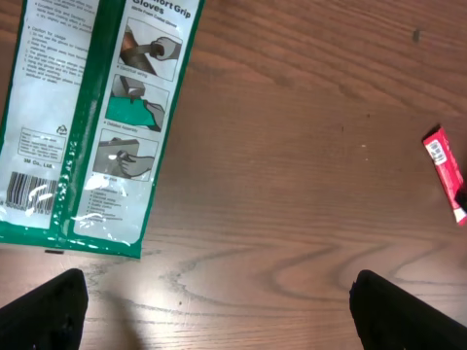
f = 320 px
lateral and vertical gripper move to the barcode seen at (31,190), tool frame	Left by 15.6 cm; down by 5.6 cm.
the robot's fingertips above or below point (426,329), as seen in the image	Above.
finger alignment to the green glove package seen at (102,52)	Left by 9.5 cm; up by 4.9 cm.
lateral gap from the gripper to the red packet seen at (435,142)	Right by 28.4 cm.
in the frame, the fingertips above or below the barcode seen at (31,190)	Below.
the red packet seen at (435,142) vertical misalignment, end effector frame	Down by 6.8 cm.
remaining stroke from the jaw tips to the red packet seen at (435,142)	31.5 cm.
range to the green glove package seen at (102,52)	26.1 cm.
